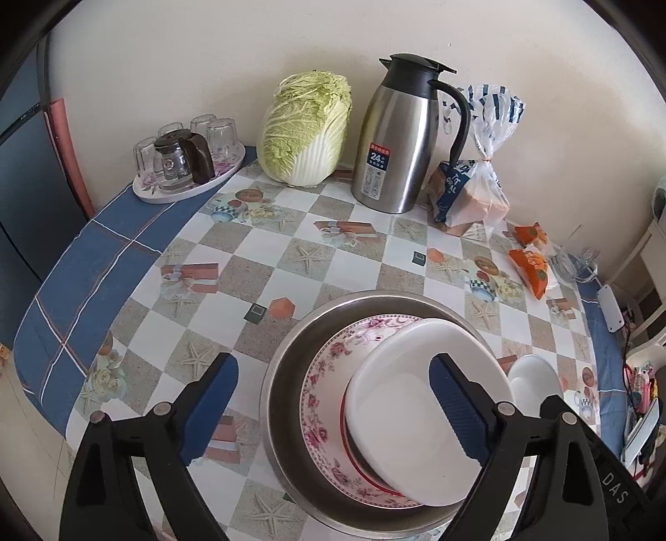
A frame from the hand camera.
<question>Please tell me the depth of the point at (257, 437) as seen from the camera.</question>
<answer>8.2 inches</answer>
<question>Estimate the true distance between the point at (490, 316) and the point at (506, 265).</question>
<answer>5.4 inches</answer>
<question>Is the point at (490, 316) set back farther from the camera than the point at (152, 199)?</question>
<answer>No</answer>
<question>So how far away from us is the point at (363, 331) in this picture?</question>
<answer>9.3 inches</answer>
